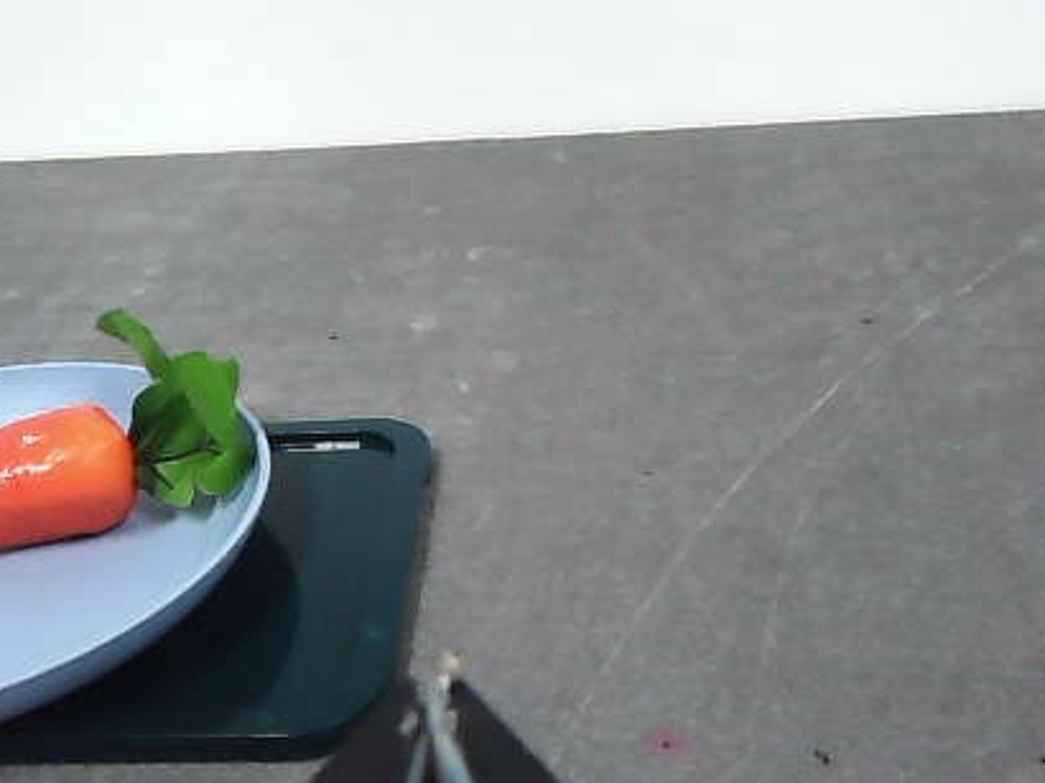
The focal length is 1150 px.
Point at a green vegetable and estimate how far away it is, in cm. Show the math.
Pixel: (187, 437)
Edge pixels: (133, 412), (239, 384)
Size in pixels = √((239 − 133)² + (412 − 384)²) = 110 px
Actual size ≈ 3.4 cm
Depth = focal length × actual size ÷ size in pixels = 1150 × 3.4 ÷ 110 = 35.5 cm
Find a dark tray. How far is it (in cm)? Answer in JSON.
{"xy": [284, 656], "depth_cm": 32.2}
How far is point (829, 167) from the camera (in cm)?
64.2
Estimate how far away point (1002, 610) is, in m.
0.32
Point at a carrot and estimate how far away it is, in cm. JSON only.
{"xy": [57, 475], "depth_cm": 34.8}
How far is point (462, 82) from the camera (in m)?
0.72
